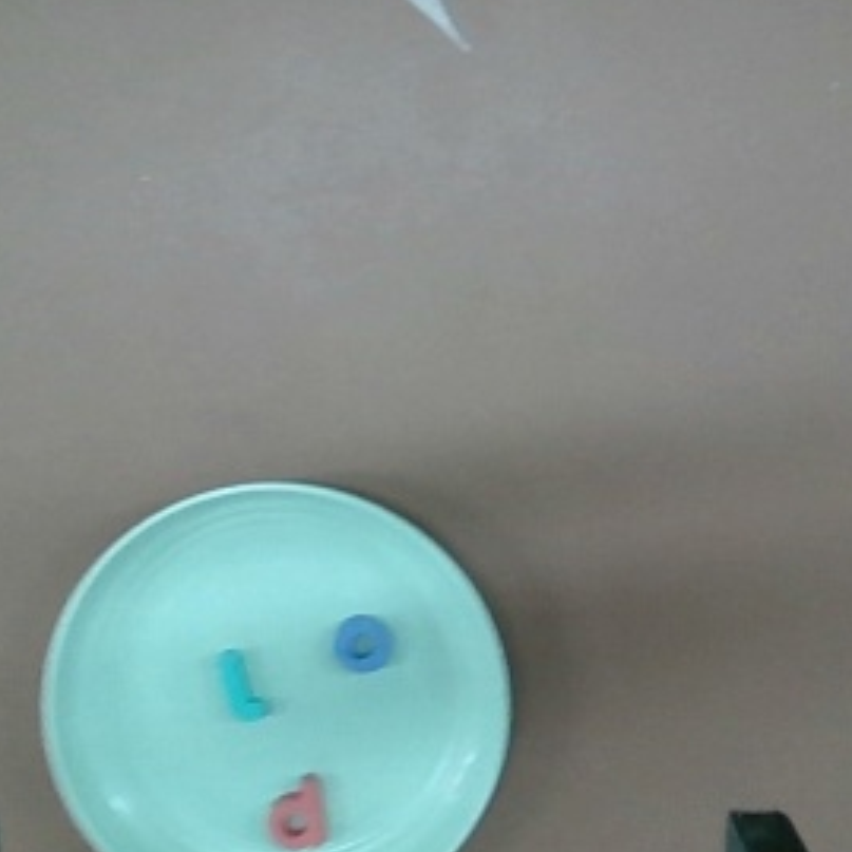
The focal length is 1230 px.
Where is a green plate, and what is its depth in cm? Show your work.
Location: (204, 622)
Endpoints: (42, 707), (508, 707)
Apparent size = 508 - 42 = 466 px
Physical size ≈ 19.9 cm
Distance = focal length * physical size / apparent size = 1230 * 19.9 / 466 = 52.5 cm
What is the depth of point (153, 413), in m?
0.539
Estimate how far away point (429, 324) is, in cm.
53.8
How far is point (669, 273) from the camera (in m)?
0.538
